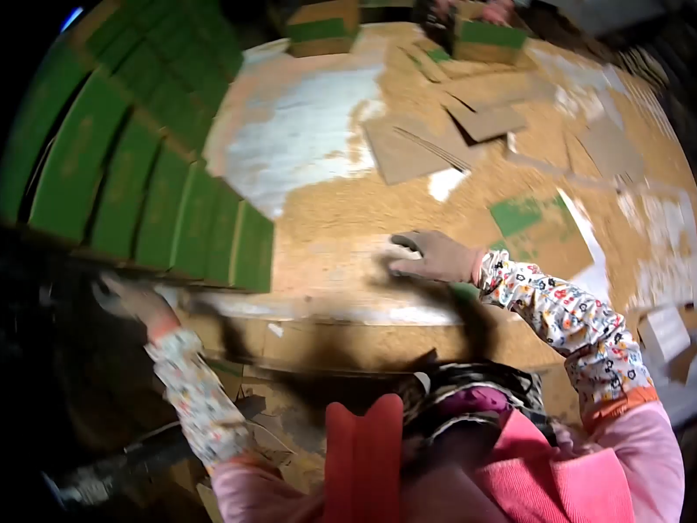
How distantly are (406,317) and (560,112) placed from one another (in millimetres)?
850

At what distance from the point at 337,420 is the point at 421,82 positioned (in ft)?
3.066

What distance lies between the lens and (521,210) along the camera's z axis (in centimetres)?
59.3

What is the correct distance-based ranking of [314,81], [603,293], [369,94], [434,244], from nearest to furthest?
[434,244], [603,293], [369,94], [314,81]

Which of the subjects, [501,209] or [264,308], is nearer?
[501,209]

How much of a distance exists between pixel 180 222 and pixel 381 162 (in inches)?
20.87

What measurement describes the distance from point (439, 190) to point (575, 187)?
45.5 cm

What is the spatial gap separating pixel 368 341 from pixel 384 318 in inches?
4.72

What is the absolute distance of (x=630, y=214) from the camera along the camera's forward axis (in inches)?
20.69

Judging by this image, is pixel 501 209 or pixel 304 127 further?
pixel 304 127

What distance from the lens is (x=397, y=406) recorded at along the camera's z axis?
0.286m

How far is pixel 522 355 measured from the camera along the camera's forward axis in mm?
559

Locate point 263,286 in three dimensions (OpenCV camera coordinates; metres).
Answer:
(-0.216, 0.061, 0.652)

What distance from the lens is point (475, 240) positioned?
60.2 cm

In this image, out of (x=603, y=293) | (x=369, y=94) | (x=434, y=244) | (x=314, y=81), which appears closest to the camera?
(x=434, y=244)

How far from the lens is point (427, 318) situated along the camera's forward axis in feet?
1.987

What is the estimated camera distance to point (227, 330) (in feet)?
2.734

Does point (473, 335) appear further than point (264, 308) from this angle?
No

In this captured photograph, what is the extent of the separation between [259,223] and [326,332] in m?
0.352

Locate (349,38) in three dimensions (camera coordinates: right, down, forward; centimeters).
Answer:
(-5.0, -97.7, 88.4)

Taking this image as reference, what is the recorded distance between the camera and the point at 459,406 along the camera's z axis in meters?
0.247

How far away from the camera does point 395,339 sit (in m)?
0.684

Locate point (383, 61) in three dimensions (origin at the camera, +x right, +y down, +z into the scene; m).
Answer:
(0.091, -0.759, 0.806)
